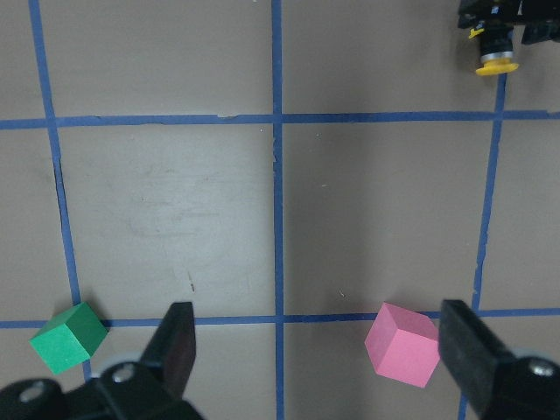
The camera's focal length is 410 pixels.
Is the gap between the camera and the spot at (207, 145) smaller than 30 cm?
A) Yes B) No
B) No
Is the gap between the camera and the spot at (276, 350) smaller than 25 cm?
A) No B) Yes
A) No
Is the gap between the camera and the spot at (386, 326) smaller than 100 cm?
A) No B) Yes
B) Yes
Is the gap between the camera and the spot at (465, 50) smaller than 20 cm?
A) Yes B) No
B) No
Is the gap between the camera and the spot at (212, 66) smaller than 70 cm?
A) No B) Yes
B) Yes
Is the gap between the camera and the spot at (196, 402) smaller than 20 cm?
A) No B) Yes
A) No
